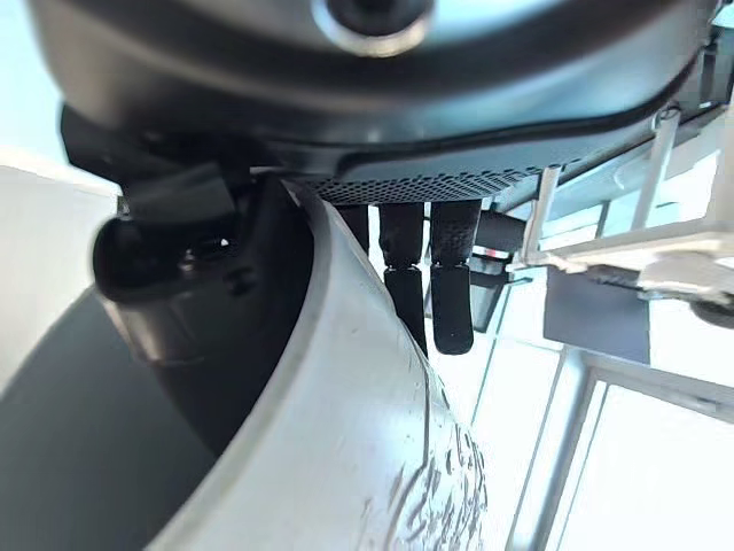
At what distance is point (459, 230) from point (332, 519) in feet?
0.374

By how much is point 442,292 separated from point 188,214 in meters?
0.116

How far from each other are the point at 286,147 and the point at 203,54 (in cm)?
1.5

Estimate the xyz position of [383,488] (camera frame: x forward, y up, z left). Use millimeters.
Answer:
(66, -38, -3)

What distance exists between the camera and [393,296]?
14.9 cm

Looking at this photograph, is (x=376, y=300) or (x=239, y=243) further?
(x=376, y=300)

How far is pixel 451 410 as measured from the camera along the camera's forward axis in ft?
0.355

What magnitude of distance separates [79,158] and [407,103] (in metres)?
0.048

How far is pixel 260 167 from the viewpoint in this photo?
5.6 centimetres

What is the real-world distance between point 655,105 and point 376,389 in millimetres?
67

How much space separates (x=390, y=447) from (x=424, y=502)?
0.020 metres

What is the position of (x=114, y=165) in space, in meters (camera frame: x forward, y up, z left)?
(0.051, 0.018, 0.037)

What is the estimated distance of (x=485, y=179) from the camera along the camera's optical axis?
75 mm

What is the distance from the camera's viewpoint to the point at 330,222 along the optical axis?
0.233 feet

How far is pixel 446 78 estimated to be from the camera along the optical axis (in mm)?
45

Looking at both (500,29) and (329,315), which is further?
(329,315)

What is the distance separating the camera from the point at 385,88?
0.045 meters

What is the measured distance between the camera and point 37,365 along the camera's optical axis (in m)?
0.064

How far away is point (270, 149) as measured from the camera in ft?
0.171

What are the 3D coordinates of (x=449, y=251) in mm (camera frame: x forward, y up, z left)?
(150, 16, -36)
